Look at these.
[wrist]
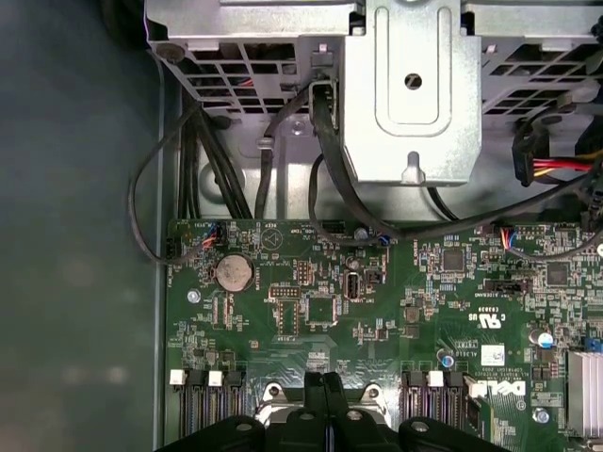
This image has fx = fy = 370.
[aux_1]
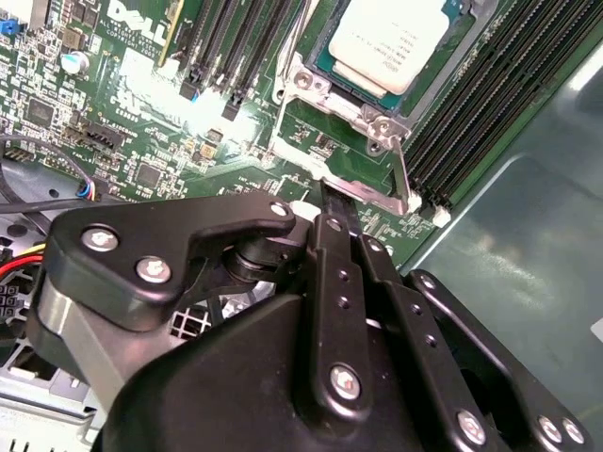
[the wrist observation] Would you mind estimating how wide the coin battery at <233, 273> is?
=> It's about 2.2 cm across.
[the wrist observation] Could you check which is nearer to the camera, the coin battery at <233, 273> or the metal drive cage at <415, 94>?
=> Closer: the metal drive cage
